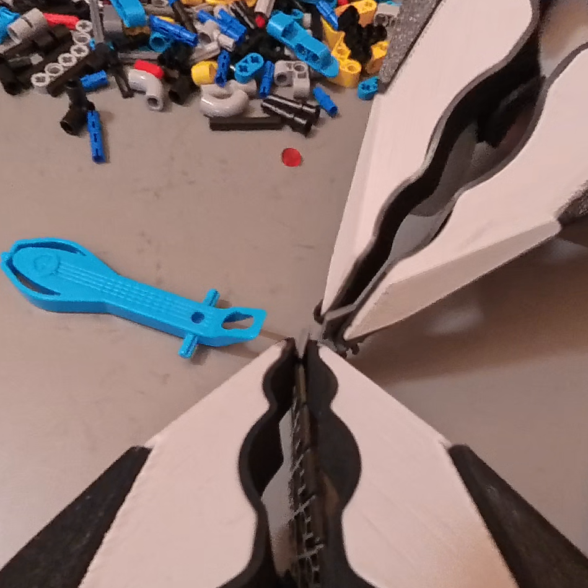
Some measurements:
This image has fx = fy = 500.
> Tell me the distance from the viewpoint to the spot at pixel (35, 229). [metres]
0.202
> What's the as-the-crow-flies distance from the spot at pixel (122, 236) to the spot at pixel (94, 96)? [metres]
0.075
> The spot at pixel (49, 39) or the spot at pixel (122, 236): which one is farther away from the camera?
spot at pixel (49, 39)
